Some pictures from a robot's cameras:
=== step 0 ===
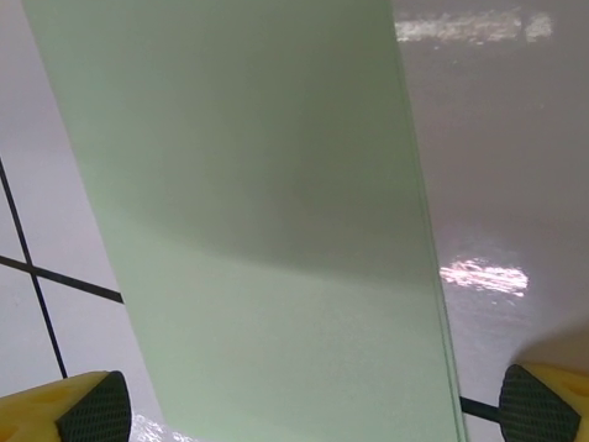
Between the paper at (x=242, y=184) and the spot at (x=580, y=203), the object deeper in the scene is the paper at (x=242, y=184).
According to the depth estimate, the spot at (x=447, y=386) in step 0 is 4.0 inches from the camera.
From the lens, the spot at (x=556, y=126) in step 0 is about 2.8 inches away.
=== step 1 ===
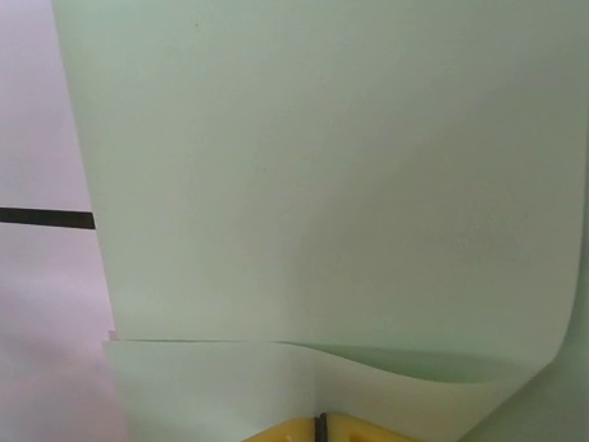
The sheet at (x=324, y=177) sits 3.3 inches from the camera.
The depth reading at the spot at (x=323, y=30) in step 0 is 3.4 inches.
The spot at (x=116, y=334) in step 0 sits 6.3 inches from the camera.
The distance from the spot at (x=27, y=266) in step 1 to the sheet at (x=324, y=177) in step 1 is 3.6 inches.
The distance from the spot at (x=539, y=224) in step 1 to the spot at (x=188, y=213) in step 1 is 2.5 inches.
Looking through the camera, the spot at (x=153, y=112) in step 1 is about 3.9 inches away.
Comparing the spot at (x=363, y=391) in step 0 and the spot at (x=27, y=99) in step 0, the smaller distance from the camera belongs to the spot at (x=363, y=391) in step 0.
